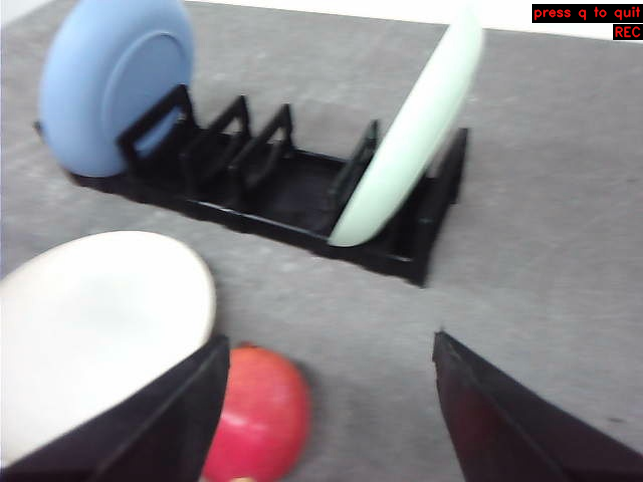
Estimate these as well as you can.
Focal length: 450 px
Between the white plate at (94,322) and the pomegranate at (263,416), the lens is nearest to the pomegranate.
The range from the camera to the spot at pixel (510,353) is 33 cm.
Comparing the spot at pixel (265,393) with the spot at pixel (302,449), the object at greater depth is the spot at pixel (302,449).
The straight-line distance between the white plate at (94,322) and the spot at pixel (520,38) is 62 cm.
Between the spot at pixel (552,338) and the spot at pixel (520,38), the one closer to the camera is the spot at pixel (552,338).
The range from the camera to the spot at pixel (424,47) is 63 cm.
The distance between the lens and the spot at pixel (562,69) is 56 cm.
